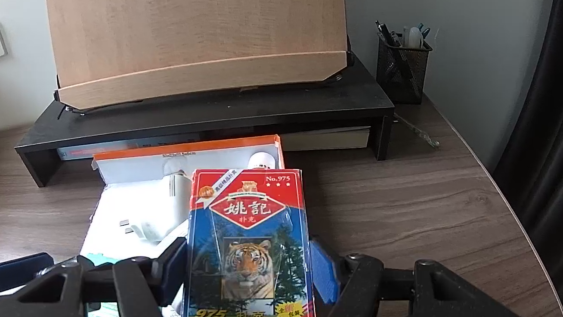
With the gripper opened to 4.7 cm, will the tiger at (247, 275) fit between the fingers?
yes
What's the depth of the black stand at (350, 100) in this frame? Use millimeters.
345
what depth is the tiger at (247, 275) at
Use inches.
5
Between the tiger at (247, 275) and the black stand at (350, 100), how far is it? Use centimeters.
28
